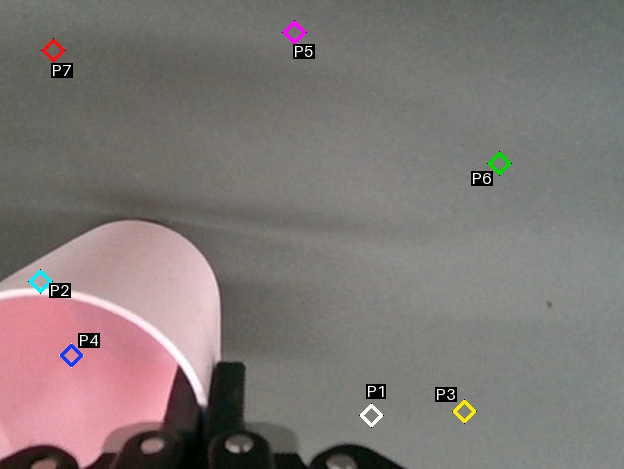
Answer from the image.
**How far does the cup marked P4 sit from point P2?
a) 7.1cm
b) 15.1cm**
a) 7.1cm

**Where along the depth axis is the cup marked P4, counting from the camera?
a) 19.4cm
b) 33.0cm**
a) 19.4cm

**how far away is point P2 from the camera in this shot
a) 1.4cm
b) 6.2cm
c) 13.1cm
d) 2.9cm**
c) 13.1cm

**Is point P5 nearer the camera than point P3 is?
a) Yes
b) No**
a) Yes

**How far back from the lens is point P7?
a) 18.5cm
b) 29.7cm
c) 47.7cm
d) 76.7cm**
a) 18.5cm

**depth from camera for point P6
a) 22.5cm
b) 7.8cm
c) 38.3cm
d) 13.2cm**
a) 22.5cm

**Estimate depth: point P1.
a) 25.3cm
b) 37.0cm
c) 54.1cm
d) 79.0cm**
a) 25.3cm

